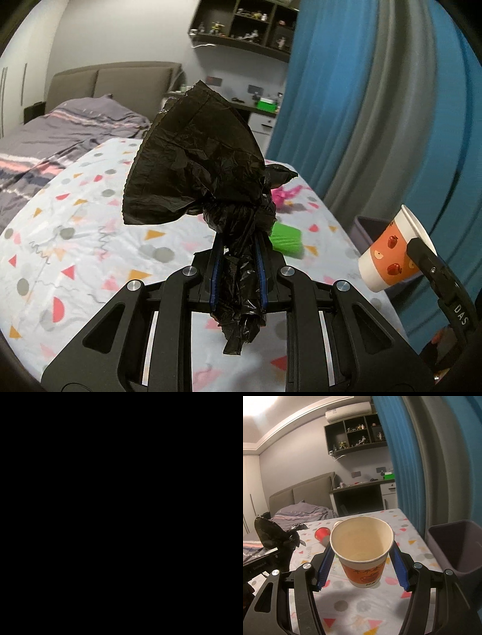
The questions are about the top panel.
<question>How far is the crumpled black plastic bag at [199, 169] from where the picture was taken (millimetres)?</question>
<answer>Looks like 82 mm.</answer>
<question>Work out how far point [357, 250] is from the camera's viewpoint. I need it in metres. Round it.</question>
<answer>It's about 0.35 m away.</answer>
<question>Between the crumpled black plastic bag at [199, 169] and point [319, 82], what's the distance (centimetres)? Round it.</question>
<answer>Roughly 103 cm in a straight line.</answer>
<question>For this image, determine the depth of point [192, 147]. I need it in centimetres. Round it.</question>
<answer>8 cm.</answer>
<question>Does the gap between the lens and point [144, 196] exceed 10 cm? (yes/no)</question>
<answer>No</answer>
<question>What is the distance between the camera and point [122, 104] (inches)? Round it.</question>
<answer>It's about 54 in away.</answer>
